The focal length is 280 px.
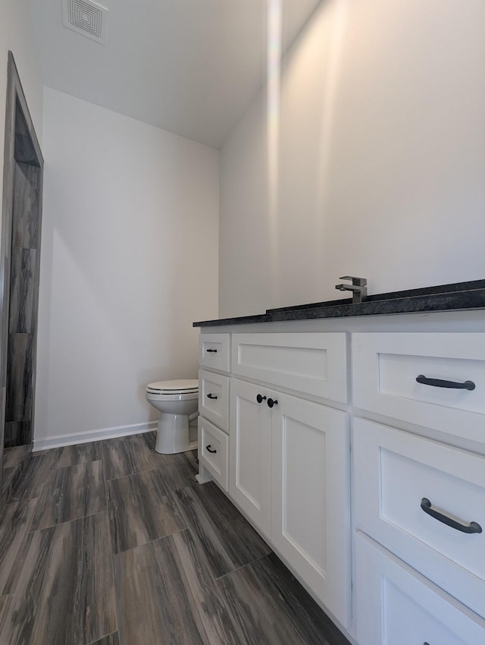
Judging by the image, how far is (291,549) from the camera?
803 millimetres

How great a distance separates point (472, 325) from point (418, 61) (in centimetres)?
116

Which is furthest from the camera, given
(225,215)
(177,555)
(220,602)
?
(225,215)

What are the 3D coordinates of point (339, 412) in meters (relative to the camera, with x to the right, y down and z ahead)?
(0.23, 0.22, 0.66)

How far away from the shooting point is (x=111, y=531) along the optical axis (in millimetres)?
1120

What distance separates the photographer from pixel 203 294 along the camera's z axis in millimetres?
2498

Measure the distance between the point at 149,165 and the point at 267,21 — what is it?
1.24 m

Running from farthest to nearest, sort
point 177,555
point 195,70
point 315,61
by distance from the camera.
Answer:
1. point 195,70
2. point 315,61
3. point 177,555

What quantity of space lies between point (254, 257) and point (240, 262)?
211 millimetres

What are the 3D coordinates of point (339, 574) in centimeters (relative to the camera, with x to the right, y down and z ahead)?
(23, 59, 64)

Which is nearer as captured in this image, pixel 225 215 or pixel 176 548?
pixel 176 548

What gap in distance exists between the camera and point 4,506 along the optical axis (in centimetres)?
126

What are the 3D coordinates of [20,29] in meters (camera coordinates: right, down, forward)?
(-1.08, -1.42, 1.34)

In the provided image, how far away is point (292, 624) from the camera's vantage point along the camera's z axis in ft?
2.55

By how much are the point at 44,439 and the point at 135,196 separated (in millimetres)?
1912

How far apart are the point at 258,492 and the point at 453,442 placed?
0.71m

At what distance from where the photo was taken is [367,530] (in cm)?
59

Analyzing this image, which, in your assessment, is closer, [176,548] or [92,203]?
[176,548]

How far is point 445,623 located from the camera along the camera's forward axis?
1.51 ft

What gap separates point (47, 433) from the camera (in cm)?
190

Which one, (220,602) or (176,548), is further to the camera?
(176,548)

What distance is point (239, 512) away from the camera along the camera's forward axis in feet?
4.06

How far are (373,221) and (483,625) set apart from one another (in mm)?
1187
